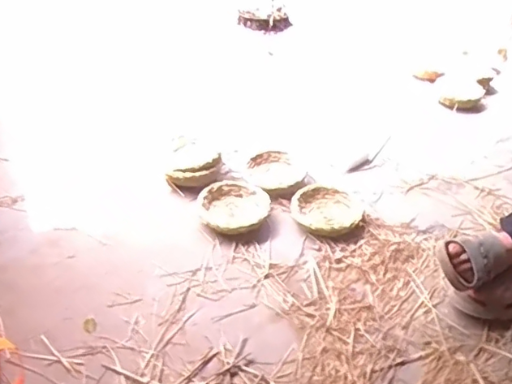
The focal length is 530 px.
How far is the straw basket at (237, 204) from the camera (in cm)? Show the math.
Endpoints: (196, 206), (270, 206)
Actual size ≈ 19.7 cm
Size in pixels = 270 − 196 = 74 px
Depth = focal length × actual size / size in pixels = 530 × 19.7 / 74 = 141.1 cm
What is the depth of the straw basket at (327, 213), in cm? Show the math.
Endpoints: (289, 209), (364, 209)
Actual size ≈ 19.8 cm
Size in pixels = 364 − 289 = 75 px
Depth = focal length × actual size / size in pixels = 530 × 19.8 / 75 = 139.9 cm
